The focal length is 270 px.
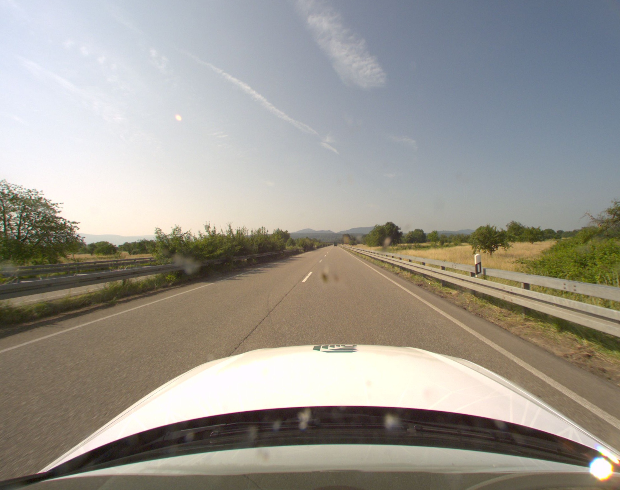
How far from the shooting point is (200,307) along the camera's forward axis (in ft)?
22.6

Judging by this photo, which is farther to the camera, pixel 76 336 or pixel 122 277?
pixel 122 277

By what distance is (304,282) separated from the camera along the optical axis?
10830 mm

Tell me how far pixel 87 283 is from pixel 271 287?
5039 mm

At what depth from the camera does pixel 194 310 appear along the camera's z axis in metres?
6.55

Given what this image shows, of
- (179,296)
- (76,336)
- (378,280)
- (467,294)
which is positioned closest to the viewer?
(76,336)

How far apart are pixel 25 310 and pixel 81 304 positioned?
118 cm

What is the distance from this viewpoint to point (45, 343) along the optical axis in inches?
181

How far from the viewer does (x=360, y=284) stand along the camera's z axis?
10.1m

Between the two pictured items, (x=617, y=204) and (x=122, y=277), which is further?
(x=617, y=204)

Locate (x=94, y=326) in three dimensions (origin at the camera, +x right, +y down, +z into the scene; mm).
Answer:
(-4083, 1541, 5508)

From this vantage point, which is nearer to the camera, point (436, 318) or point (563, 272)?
point (436, 318)

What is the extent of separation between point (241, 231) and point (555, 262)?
20.3 metres

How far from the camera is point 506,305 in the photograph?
5.70 meters

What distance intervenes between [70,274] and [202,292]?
348 centimetres

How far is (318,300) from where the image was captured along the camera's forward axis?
742cm

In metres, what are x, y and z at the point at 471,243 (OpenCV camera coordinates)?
(20.89, -0.24, 33.05)

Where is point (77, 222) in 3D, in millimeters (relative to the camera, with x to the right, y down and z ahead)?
(-30310, -2962, 37936)

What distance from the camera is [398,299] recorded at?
7212mm

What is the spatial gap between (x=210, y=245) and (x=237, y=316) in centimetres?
1019

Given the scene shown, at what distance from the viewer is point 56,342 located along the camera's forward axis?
4700 mm

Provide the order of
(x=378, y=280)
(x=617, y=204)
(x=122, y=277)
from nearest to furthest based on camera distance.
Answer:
1. (x=122, y=277)
2. (x=378, y=280)
3. (x=617, y=204)

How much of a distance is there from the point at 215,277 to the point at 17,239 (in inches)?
1327
